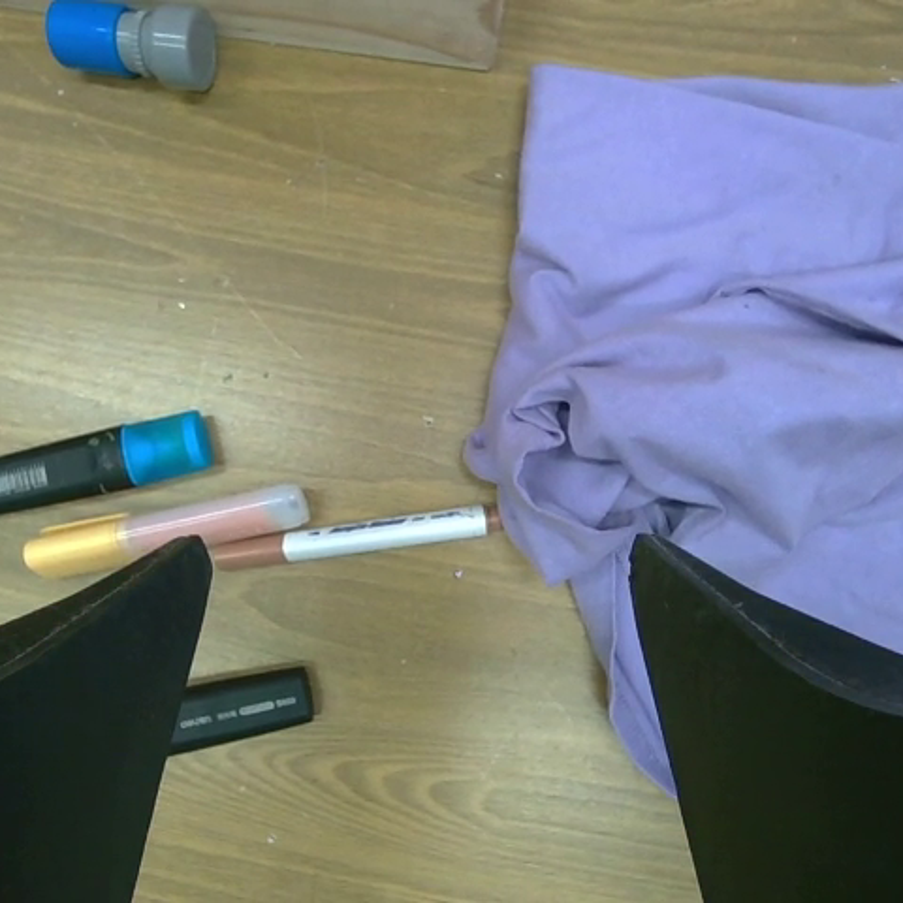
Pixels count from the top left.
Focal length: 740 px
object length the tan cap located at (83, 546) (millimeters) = 41
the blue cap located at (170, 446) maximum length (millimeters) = 36
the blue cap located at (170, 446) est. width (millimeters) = 24
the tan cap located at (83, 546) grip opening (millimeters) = 21
